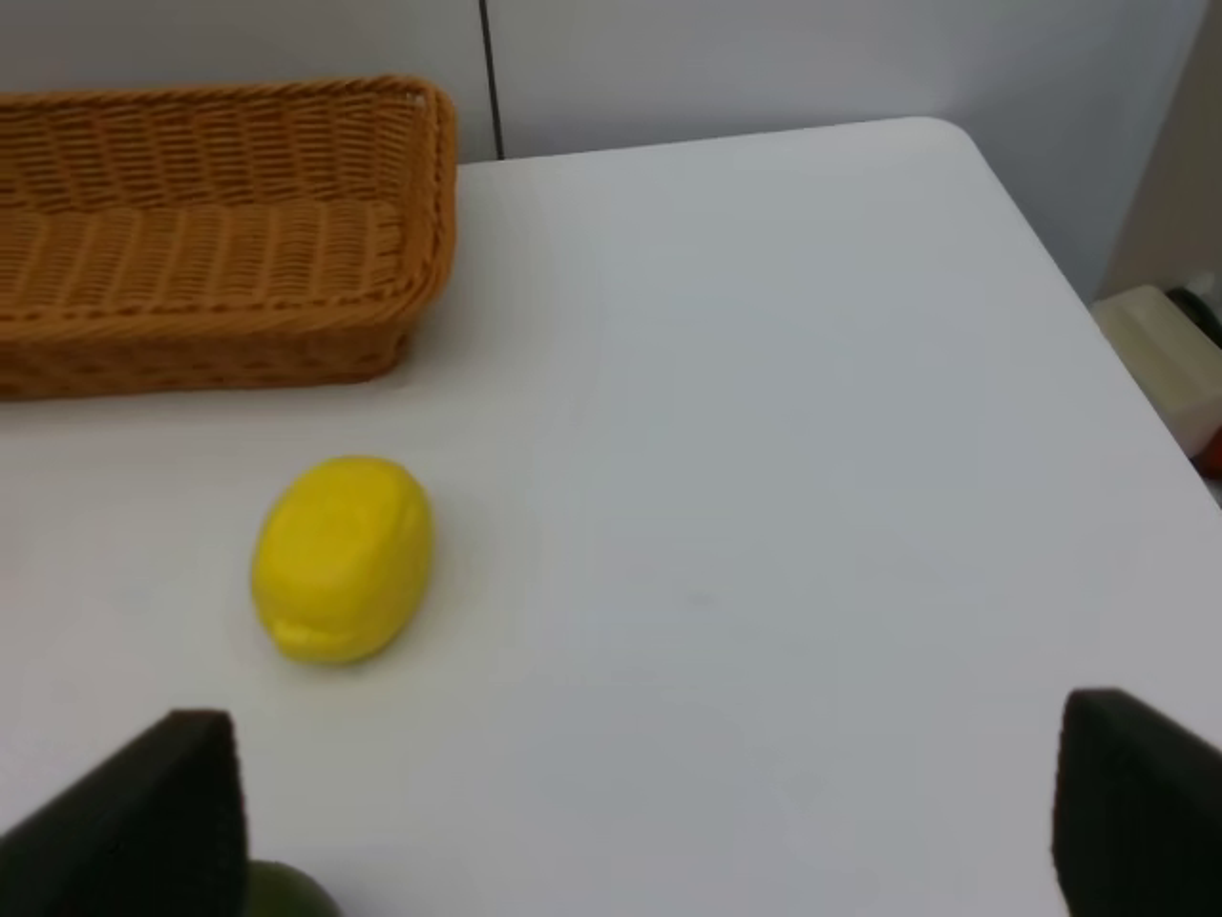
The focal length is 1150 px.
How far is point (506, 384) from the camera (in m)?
0.544
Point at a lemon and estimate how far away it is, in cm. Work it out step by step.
Location: (346, 543)
Endpoints: (342, 459), (342, 661)
Span in the image = 661 - 459 = 202 px
True span ~ 7.7 cm
Depth = focal length * true span / span in the image = 1150 * 7.7 / 202 = 43.8 cm
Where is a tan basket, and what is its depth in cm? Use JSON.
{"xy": [226, 237], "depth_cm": 62.5}
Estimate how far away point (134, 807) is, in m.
0.096
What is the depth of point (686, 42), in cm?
67.2
